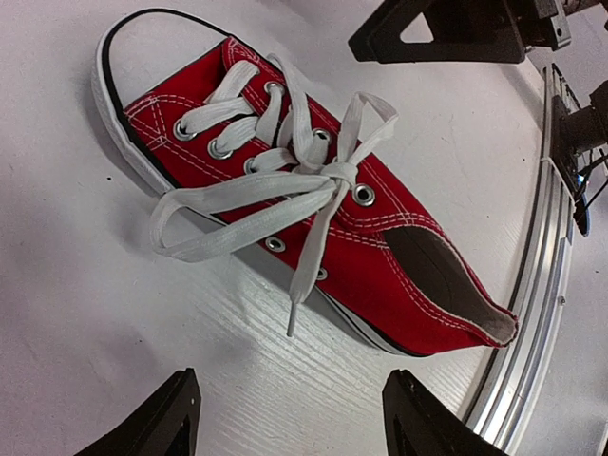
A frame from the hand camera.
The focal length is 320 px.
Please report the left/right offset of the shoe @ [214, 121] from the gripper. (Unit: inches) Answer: 1.3 inches to the left.
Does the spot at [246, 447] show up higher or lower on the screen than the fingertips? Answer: The spot at [246, 447] is lower in the shot.
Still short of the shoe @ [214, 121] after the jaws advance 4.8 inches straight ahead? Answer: No
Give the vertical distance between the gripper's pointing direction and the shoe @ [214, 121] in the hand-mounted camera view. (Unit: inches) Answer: The shoe @ [214, 121] is 2.8 inches up.
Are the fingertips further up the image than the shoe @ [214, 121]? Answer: No.
